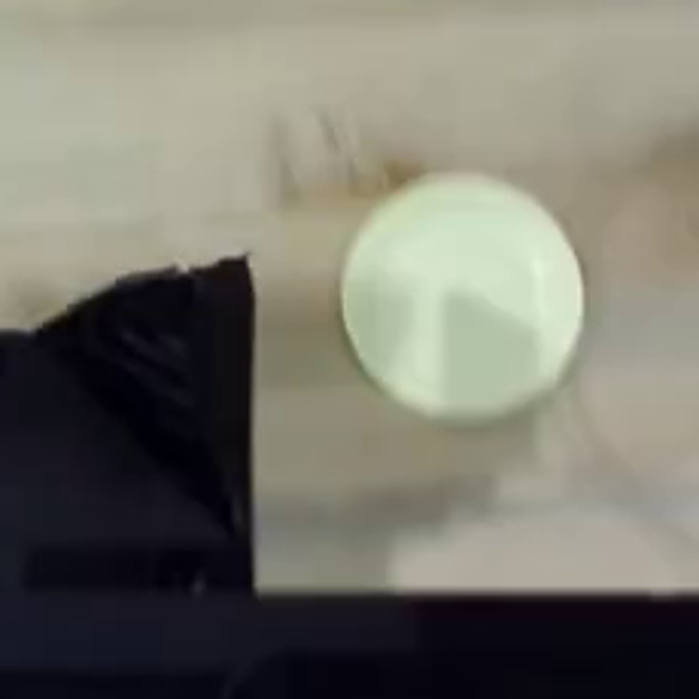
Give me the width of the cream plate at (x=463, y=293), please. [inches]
4.5 in.
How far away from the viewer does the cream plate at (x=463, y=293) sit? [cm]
52.9 cm.
